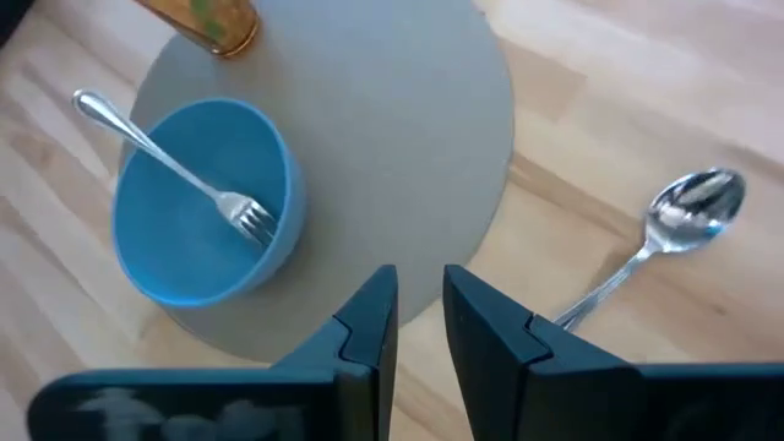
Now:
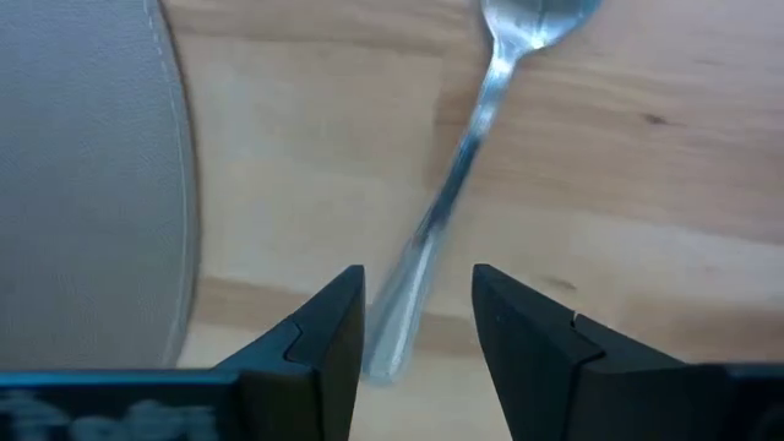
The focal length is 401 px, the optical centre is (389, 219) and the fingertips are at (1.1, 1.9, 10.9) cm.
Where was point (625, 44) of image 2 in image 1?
[712, 269]
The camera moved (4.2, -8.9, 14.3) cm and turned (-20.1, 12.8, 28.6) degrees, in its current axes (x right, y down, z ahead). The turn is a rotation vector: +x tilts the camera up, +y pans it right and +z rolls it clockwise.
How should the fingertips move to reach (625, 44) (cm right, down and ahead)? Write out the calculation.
In image 1: (712, 269)
Lens distortion: small
Without the rotation = (712, 269) rotated by (20.1, -12.8, -28.6) degrees = (559, 2)
Shift in x = 559 - 625 = -66 px
Pixels from centre = 559 - 389 = 170 px
Depth = (focal length · move right - pixels from centre · move ahead) / shift = (401 · 4.2 - 170 · 14.3) / (-66) = (1684.2 - 2431) / (-66) = -746.8 / (-66) = 11.3 cm
Right of the camera ≈ 6.7 cm
Down from the camera ≈ -5.1 cm
From the fingertips = (right, down, depth) - fingertips = (6.7, -5.1, 11.3) - (1.1, 1.9, 10.9) = (5.6, -7.0, 0.4) cm
Is that point where the fingertips would close? no
